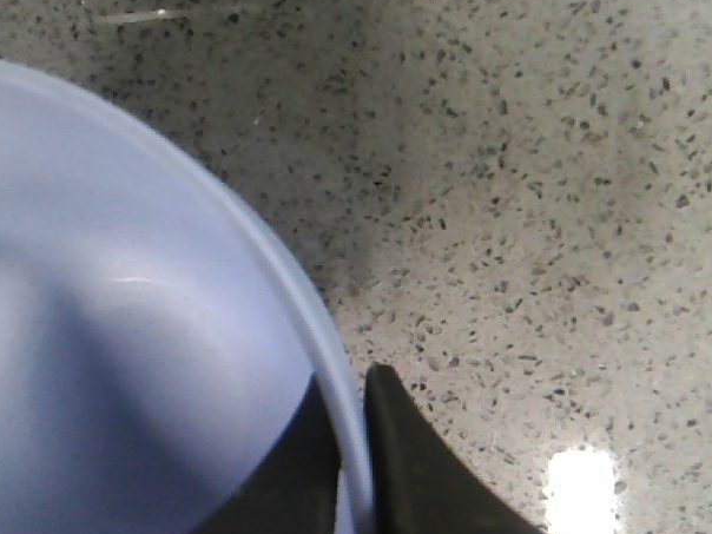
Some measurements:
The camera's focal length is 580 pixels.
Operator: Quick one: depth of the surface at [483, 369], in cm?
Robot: 15.6 centimeters
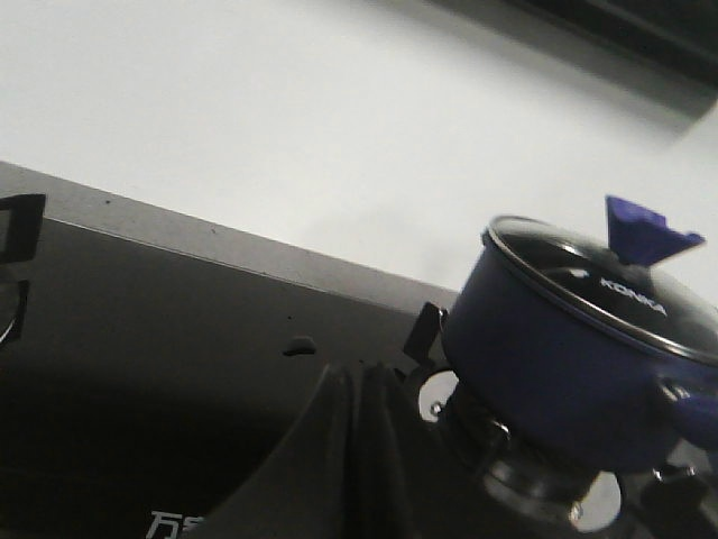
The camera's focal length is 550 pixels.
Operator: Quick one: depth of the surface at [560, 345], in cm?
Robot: 29.0 centimeters
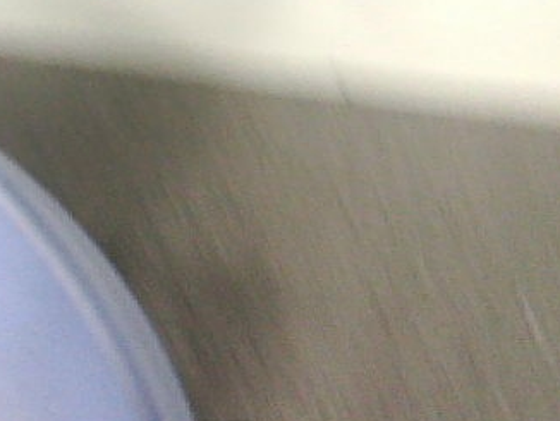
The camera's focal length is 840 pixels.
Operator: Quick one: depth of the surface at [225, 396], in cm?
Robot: 32.8 centimeters
